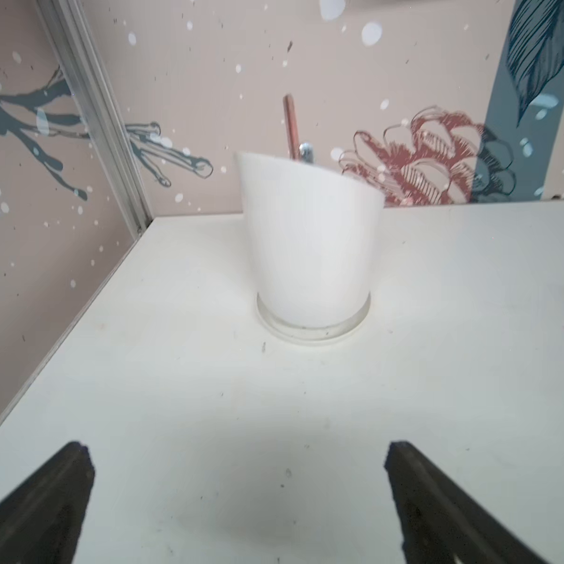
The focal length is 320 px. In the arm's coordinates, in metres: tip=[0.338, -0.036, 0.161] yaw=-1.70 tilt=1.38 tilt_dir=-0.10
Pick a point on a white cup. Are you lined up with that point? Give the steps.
White cup: at (312, 243)
Where the gripper would land if lowered straight down: below the picture
Offset right in the picture ≈ 0.047 m
Offset up in the picture ≈ 0.145 m
Picture right, in the arm's axes = (cos(yaw), sin(yaw)) = (cos(-1.70), sin(-1.70)) = (-0.129, -0.992)
Picture up, in the arm's axes = (-sin(yaw), cos(yaw)) = (0.992, -0.129)
Move = offset right × picture right + offset up × picture up = 0.047 × (-0.129, -0.992) + 0.145 × (0.992, -0.129) = (0.138, -0.065) m
New position = tip + move = (0.338, -0.036) + (0.138, -0.065) = (0.476, -0.101) m
Distance to move = √(0.138² + (-0.065)²) = 0.153 m
Lined up (within 0.02 m)? 0.153 ≥ 0.02, so no
